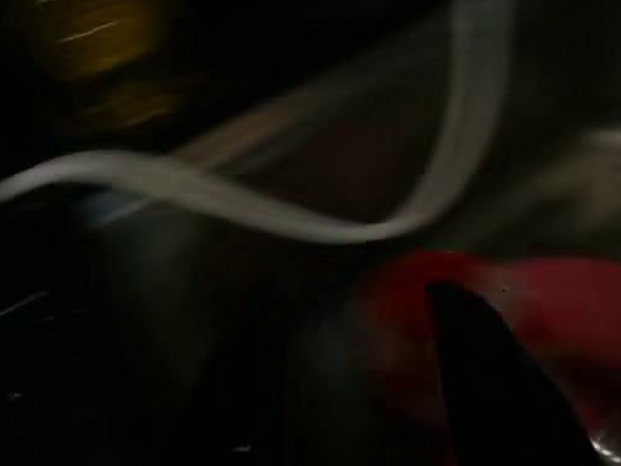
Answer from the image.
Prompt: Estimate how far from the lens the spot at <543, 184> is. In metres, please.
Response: 0.452 meters or so.

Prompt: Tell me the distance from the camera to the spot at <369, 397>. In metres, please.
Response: The camera is 0.334 meters from the spot at <369, 397>.

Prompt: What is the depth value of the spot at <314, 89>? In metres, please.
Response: The camera is 0.290 meters from the spot at <314, 89>.

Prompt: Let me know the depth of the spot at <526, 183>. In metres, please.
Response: The camera is 0.446 meters from the spot at <526, 183>.

